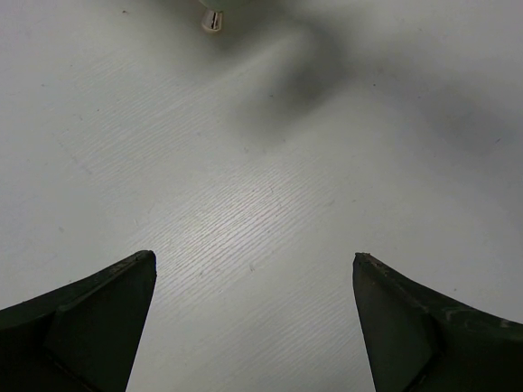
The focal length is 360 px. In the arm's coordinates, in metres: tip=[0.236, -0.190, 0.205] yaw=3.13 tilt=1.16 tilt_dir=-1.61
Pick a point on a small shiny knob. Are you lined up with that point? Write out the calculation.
Small shiny knob: at (212, 18)
Going straight down, the gripper lands at: (247, 293)
Error right in the picture ≈ -0.044 m
Error up in the picture ≈ 0.291 m
Picture right, in the arm's axes = (cos(yaw), sin(yaw)) = (cos(3.13), sin(3.13)) = (-1.000, 0.012)
Picture up, in the arm's axes = (-sin(yaw), cos(yaw)) = (-0.012, -1.000)
Move = error right · picture right + error up · picture up = -0.044 · (-1.000, 0.012) + 0.291 · (-0.012, -1.000) = (0.041, -0.292) m
Target = tip + move = (0.236, -0.190) + (0.041, -0.292) = (0.277, -0.482) m
Length of the move = √(0.041² + (-0.292)²) = 0.295 m
Lined up (within 0.02 m)? 0.295 ≥ 0.02, so no
